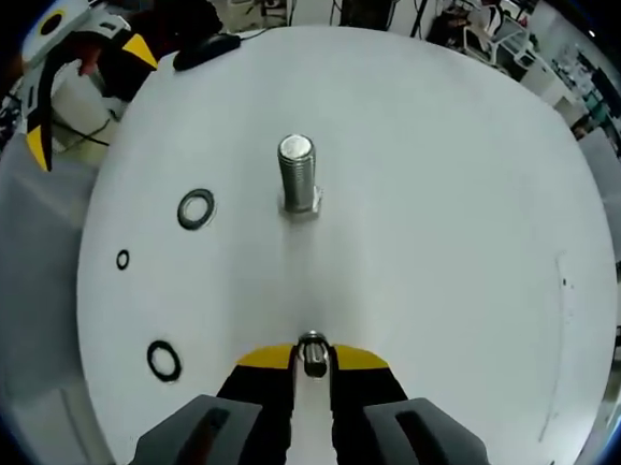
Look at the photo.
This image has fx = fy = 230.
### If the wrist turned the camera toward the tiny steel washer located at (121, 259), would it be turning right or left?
left

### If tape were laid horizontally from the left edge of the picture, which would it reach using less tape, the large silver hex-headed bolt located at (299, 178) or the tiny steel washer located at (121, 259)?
the tiny steel washer

